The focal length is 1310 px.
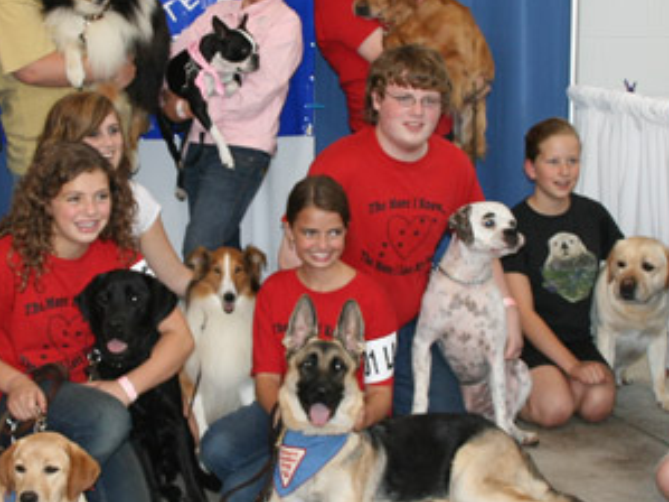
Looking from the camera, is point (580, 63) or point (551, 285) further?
point (580, 63)

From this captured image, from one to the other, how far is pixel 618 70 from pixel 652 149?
1.30 metres

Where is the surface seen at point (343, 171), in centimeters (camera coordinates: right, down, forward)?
(3, -24, 396)

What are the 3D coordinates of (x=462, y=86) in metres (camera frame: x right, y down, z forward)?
(0.47, -0.61, 4.85)

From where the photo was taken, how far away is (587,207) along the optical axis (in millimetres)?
4499

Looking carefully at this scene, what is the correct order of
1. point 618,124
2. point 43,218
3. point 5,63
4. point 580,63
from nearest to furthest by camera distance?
point 43,218
point 5,63
point 618,124
point 580,63

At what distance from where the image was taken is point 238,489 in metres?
3.52

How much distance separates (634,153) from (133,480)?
2.43 metres

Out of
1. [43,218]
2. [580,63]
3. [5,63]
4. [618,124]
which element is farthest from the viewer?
[580,63]

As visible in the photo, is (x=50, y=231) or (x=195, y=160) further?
(x=195, y=160)

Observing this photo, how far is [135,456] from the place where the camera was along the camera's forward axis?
11.3 feet

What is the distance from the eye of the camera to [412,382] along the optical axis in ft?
13.3

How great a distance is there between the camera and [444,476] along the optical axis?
347cm

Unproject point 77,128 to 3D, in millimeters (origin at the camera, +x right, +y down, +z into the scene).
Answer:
(-725, -343, 3670)

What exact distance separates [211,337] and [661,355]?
1.64 m

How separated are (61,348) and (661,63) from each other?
3.56 meters

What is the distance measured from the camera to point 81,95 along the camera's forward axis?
12.2ft

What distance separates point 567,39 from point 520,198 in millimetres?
719

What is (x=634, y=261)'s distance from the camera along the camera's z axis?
14.1 ft

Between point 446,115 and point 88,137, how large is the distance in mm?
1405

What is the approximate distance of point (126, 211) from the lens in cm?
361

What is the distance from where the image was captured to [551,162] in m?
4.39
